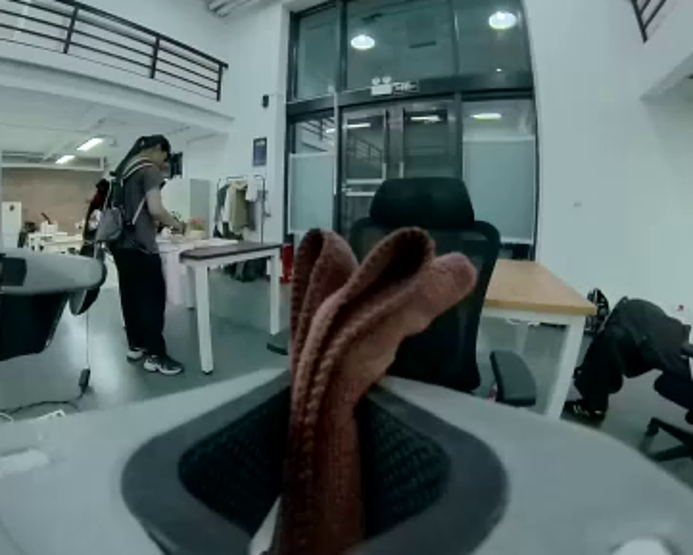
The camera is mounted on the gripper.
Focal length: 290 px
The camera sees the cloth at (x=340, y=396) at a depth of 0.1 m.
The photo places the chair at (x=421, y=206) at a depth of 0.9 m.
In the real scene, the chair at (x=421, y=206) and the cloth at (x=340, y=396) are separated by 0.9 m, point to point.
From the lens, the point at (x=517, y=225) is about 3.1 m away.
